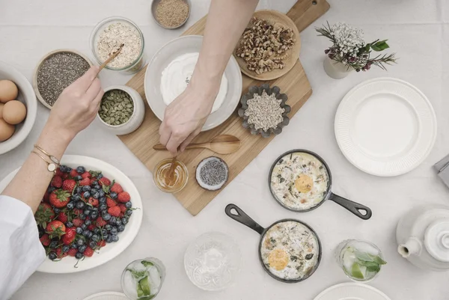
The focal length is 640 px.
The cast iron skillet seen at column 328, row 195 lies at roughly 139 centimetres from the camera.
From the look of it, the white bowl of yogurt seen at column 179, row 75 is 138 centimetres from the camera.
From one end to the other, the small wooden spoon seen at column 213, row 144 is roughly 19 centimetres.
Judging from the image, the cast iron skillet seen at column 328, row 195 is about 24 centimetres long.
For the wooden bowl seen at column 291, row 52, the width is 15 centimetres.
